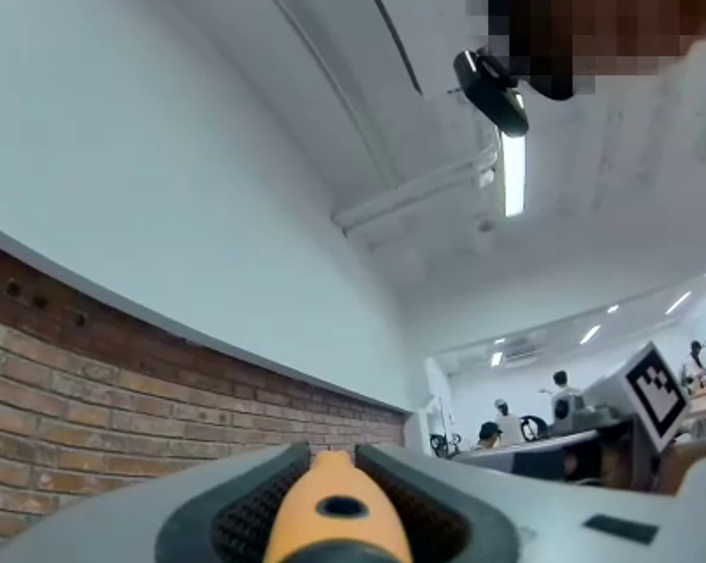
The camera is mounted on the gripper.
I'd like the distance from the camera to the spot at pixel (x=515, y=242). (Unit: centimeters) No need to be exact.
337 cm
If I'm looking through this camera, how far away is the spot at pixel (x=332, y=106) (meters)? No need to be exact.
1.82 m
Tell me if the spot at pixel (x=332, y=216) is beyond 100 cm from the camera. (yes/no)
yes
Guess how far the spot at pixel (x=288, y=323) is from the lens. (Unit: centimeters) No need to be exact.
116 cm
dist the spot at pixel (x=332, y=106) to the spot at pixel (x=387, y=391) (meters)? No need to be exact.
2.31 m
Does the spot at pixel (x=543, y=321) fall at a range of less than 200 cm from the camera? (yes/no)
no
